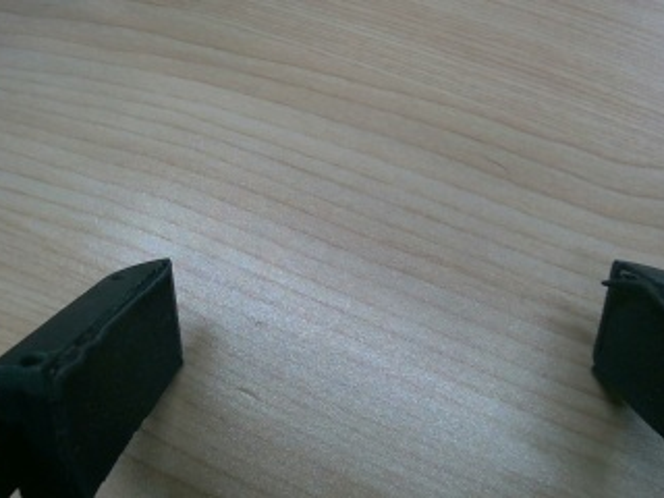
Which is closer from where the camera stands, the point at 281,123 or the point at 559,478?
the point at 559,478

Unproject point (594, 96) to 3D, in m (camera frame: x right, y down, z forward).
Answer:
(0.077, -0.044, 0.128)

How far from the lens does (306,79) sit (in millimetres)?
135

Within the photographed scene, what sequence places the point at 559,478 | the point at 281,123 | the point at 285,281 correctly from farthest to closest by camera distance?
the point at 281,123 → the point at 285,281 → the point at 559,478

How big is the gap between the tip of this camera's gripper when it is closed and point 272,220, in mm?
30

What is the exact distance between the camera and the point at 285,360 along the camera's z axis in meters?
0.098

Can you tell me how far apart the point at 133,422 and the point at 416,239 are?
7.0 centimetres

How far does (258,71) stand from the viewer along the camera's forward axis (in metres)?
0.137

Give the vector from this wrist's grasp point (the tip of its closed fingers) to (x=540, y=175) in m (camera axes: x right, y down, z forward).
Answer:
(0.043, -0.026, 0.005)

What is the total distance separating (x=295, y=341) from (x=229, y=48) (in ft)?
0.318

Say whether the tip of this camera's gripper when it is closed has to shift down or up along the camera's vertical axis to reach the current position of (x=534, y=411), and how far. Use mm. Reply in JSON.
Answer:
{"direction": "down", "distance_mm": 27}

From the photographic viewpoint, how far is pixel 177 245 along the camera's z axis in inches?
4.38

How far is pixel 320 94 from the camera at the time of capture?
0.434ft

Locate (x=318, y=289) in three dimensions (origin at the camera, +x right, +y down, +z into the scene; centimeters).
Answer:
(-0.3, 0.9, 10.5)

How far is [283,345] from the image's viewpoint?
0.325 feet

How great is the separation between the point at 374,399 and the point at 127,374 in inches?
1.89

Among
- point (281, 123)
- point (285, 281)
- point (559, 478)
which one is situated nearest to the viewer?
point (559, 478)

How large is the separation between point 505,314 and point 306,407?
4.8 cm

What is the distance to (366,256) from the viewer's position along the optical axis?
0.108m

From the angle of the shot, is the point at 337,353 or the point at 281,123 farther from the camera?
the point at 281,123

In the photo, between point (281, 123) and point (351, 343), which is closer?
point (351, 343)

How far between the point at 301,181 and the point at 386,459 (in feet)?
0.226

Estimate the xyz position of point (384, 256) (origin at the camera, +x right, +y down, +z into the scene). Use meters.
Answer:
(0.013, 0.002, 0.108)

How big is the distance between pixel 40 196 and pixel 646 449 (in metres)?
0.152

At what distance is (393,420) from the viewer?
0.091 m

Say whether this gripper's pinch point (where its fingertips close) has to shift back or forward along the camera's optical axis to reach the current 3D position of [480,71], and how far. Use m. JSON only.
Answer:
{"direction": "forward", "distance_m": 0.022}

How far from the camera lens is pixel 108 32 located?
0.148m
